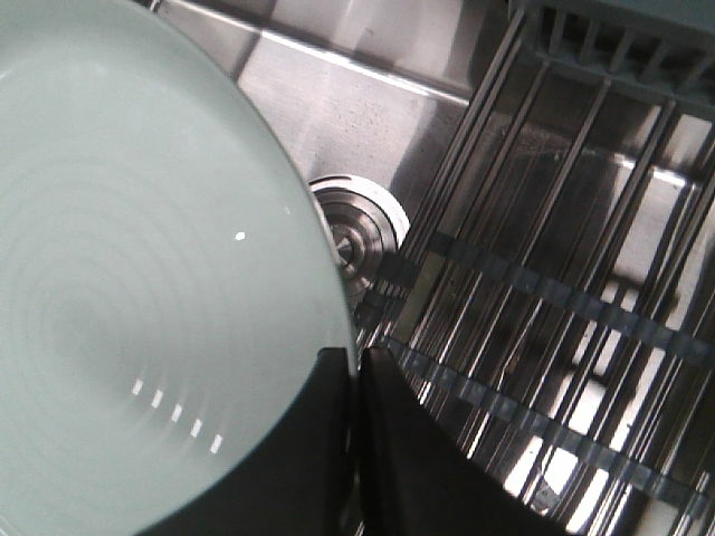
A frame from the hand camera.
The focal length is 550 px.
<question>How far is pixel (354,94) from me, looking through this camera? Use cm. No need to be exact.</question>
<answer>About 48 centimetres.</answer>
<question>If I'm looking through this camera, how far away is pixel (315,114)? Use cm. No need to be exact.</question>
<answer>Around 49 centimetres.</answer>
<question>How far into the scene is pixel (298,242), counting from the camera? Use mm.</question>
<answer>It's about 145 millimetres away.</answer>
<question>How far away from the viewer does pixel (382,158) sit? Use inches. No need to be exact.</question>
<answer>I'd estimate 18 inches.</answer>
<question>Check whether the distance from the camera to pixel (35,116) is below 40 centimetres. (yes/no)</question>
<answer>yes</answer>
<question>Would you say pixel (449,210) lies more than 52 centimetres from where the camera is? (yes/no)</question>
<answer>no</answer>
